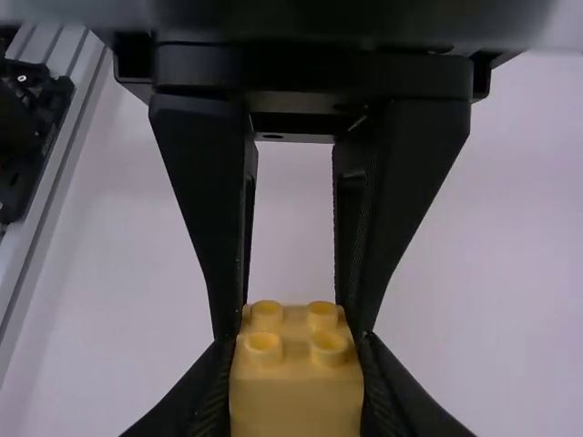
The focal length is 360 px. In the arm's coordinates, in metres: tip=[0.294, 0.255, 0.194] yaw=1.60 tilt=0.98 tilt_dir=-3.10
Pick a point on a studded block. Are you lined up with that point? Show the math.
Studded block: pixel (296, 401)
Where the gripper would land, going straight down: (295, 353)
Offset right in the picture ≈ 0.001 m
Offset up in the picture ≈ -0.012 m
Picture right, in the arm's axes = (cos(yaw), sin(yaw)) = (cos(1.60), sin(1.60)) = (-0.029, 1.000)
Picture up, in the arm's axes = (-sin(yaw), cos(yaw)) = (-1.000, -0.029)
Move = offset right × picture right + offset up × picture up = 0.001 × (-0.029, 1.000) + (-0.012) × (-1.000, -0.029) = (0.012, 0.001) m
Goal = tip + move = (0.294, 0.255) + (0.012, 0.001) = (0.306, 0.256) m
Distance to move = √(0.012² + 0.001²) = 0.012 m
Lined up (within 0.02 m)? 0.012 < 0.02, so yes
